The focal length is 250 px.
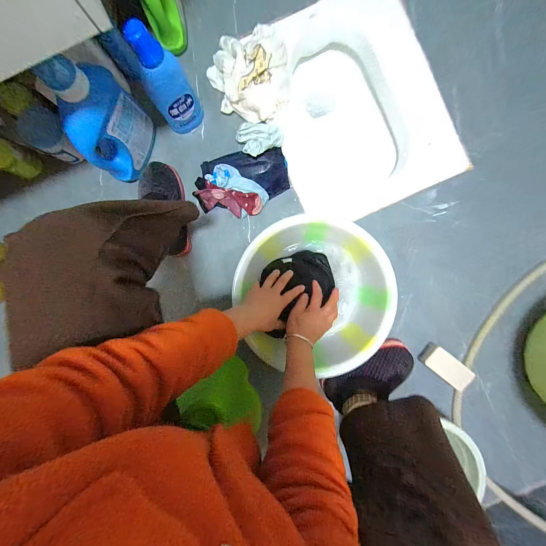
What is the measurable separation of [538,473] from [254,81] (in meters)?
1.22

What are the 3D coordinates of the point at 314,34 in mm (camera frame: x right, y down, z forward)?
(113, -645, 671)

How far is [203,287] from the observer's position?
2.139ft

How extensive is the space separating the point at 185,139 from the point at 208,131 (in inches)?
2.54

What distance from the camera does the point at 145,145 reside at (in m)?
0.61

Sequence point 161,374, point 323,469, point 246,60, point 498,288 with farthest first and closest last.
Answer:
1. point 498,288
2. point 246,60
3. point 323,469
4. point 161,374

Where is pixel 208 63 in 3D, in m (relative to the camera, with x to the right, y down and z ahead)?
(-0.170, -0.551, 0.654)

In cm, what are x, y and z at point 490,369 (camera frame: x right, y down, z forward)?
(57.1, 25.4, 65.2)

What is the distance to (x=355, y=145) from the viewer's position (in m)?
0.76

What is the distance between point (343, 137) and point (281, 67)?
0.881 feet

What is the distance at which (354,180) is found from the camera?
717 mm

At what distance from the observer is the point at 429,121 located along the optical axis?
0.65m

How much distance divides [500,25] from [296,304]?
0.90 meters

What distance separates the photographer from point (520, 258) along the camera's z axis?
0.64m

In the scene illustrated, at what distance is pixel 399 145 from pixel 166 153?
2.087ft

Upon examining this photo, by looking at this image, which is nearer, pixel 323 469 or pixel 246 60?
pixel 323 469

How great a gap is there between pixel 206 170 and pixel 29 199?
475 mm

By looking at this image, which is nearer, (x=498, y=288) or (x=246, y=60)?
(x=246, y=60)

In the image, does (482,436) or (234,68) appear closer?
(234,68)

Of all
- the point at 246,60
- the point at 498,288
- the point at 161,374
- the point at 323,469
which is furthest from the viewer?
the point at 498,288

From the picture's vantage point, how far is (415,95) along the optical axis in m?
0.65

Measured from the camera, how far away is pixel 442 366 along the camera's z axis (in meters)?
0.61

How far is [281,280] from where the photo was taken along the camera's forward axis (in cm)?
52.4
